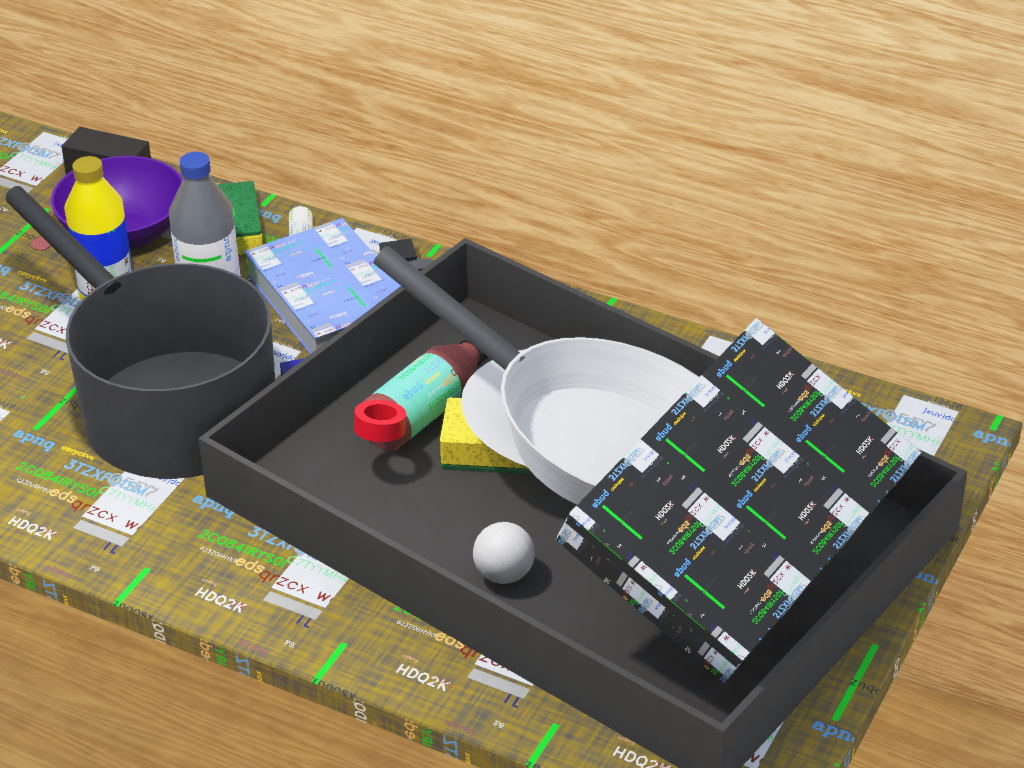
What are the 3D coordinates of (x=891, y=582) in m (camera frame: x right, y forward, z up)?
(0.343, 2.096, -0.180)

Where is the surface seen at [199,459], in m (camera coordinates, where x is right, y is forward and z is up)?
(-0.304, 2.251, -0.073)

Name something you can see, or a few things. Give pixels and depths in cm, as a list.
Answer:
- pot (158, 350): 239.6 cm
- bottle (97, 220): 239.2 cm

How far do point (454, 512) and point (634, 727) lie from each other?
329mm

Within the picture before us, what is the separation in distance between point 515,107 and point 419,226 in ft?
0.892

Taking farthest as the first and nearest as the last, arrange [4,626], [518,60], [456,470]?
[4,626] > [518,60] > [456,470]

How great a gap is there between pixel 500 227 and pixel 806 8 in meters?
0.581

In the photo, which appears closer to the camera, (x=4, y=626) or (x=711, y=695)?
(x=711, y=695)

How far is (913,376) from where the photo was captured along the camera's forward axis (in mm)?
2810

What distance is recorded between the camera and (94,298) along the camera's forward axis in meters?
2.307

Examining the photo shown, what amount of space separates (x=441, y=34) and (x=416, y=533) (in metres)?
0.865

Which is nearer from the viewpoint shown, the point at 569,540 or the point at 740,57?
the point at 569,540

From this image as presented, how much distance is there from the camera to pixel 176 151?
10.478 ft

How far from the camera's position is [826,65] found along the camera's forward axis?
8.540 feet

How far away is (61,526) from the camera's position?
2.212 meters

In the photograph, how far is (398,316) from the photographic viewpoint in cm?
237.7

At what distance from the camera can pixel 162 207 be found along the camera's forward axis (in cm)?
258.6

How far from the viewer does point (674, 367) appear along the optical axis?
223.8 centimetres
